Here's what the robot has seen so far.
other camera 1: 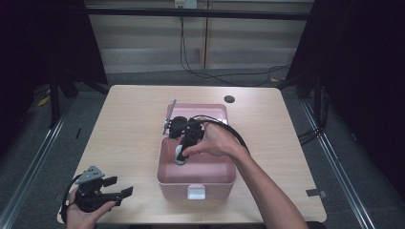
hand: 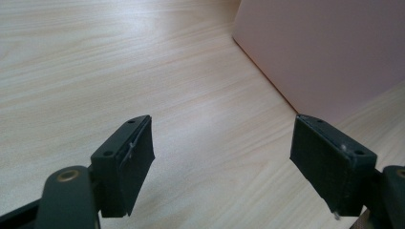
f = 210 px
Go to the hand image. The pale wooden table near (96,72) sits 0.174 m from the camera.
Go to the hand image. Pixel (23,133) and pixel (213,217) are 0.139 m apart.
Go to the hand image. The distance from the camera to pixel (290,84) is 0.190 m.
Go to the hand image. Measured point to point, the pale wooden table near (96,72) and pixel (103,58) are 0.016 m apart.
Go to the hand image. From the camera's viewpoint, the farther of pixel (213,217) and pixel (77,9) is pixel (77,9).
